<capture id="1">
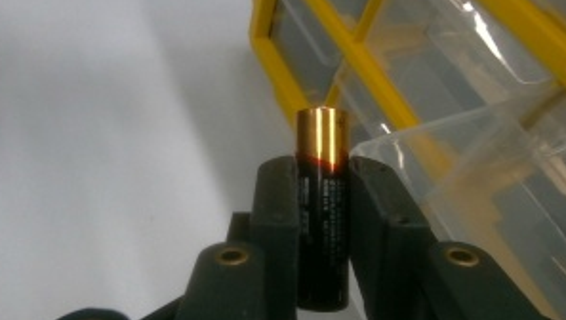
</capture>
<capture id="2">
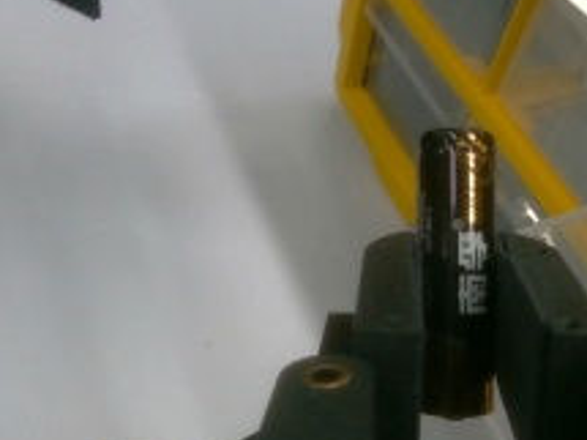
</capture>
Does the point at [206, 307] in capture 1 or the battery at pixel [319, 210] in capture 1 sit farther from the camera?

battery at pixel [319, 210] in capture 1

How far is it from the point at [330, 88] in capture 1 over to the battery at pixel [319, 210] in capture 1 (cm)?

24.8

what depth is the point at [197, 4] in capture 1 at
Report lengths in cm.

45.9

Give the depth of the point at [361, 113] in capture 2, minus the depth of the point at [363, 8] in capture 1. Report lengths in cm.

14.4

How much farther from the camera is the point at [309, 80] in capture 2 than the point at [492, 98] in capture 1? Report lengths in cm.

25.9

